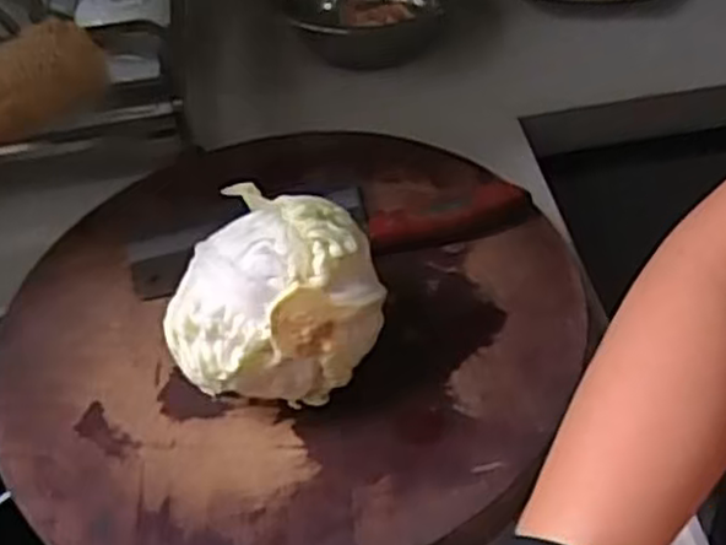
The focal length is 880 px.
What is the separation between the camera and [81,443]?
0.52 metres

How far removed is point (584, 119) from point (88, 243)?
430mm

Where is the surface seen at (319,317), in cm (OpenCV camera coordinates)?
(-2.3, 2.3, 46.4)

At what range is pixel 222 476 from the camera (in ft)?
1.64

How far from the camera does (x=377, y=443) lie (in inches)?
19.68

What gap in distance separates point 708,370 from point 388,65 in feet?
1.79

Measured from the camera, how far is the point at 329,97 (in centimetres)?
81.4

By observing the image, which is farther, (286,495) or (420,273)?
(420,273)

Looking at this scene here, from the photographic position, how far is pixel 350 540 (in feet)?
1.52

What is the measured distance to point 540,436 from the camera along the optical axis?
487 mm

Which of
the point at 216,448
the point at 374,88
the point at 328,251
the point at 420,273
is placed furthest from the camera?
the point at 374,88

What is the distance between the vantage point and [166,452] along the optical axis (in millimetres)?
516

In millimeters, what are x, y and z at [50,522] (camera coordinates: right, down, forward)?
(-168, 134, 490)

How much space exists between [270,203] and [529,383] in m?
0.18

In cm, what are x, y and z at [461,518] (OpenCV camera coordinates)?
(5.2, 12.9, 46.5)

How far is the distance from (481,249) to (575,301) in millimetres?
78

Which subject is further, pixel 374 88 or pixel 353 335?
pixel 374 88

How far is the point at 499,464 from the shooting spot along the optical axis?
0.48 meters

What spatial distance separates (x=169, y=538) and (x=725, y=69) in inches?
24.13

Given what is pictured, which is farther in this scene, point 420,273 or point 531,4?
point 531,4

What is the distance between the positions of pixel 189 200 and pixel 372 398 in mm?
228

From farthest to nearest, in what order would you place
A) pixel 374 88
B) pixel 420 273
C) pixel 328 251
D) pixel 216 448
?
pixel 374 88 > pixel 420 273 > pixel 216 448 > pixel 328 251

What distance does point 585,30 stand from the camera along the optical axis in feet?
2.70
